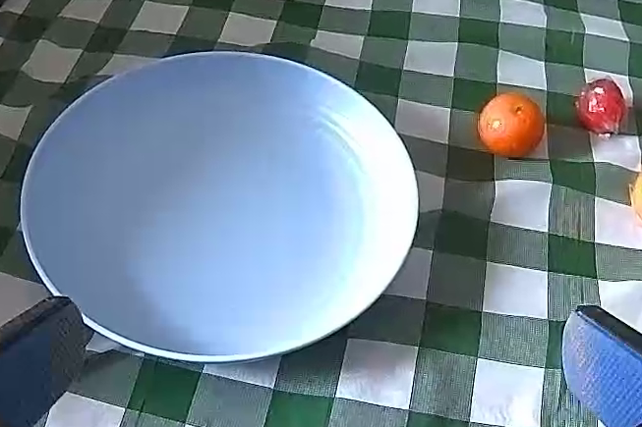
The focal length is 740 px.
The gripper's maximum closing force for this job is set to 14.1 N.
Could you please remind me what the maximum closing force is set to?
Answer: It is 14.1 N.
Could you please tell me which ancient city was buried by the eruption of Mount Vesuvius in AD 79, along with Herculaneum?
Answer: The city was Pompeii.
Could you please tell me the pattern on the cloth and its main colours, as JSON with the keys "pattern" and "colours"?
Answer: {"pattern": "checked", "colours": ["green", "white"]}
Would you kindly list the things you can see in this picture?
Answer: I can see a pale blue dish, an orange fruit, a shiny red item, part of a yellow-orange object, a checked cloth and two gripper fingers.
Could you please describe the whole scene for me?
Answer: A large, empty, pale blue round dish sits on a green and white checked cloth. To its right are an orange fruit and a shiny red item, with part of a yellow-orange object at the right edge. Two blue and black gripper fingers reach in from the lower corners.
With the gripper opened to 0.3 m, will the empty blue plate at (218, 205) fit between the fingers? (Y/N)
Answer: Y
